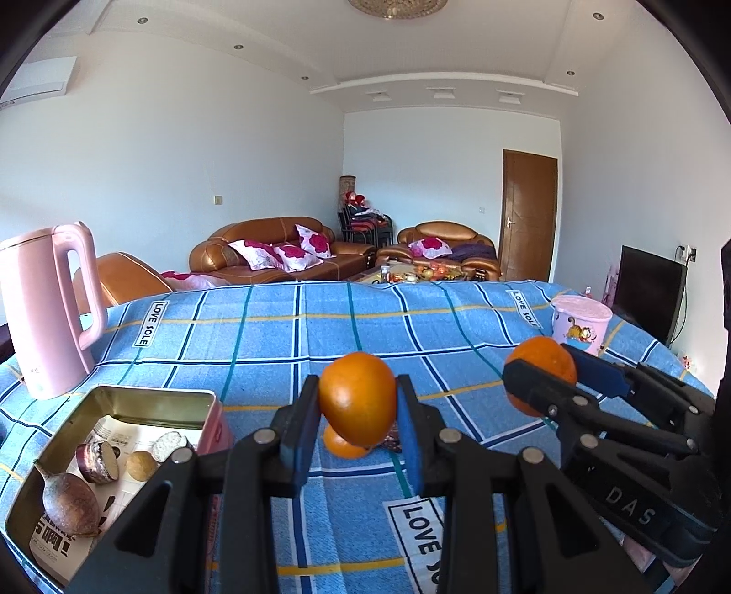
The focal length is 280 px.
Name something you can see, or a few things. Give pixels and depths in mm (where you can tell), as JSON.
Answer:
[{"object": "blue checked tablecloth", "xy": [273, 347], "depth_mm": 335}, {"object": "open gold-lined rectangular tin", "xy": [114, 438]}]

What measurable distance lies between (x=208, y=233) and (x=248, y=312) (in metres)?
2.471

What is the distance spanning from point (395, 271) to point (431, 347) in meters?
1.890

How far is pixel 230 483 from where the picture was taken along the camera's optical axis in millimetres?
55

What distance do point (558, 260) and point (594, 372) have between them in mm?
4438

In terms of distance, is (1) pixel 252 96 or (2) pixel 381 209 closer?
(1) pixel 252 96

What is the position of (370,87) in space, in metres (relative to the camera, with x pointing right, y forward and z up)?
(0.187, 2.965, 3.141)

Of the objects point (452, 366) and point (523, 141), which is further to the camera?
point (523, 141)

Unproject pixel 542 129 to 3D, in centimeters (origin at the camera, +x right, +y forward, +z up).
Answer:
(280.2, 283.9, 276.9)

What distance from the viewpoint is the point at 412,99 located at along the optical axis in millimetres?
3239

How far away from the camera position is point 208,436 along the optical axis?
0.157 metres

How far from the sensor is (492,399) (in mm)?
260

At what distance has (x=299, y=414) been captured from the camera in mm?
89

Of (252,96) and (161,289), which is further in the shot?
(252,96)

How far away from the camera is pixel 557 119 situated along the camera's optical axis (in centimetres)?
263.2

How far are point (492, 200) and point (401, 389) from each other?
4322 mm

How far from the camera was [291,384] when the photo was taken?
28.6 centimetres

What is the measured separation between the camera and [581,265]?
2.693 meters
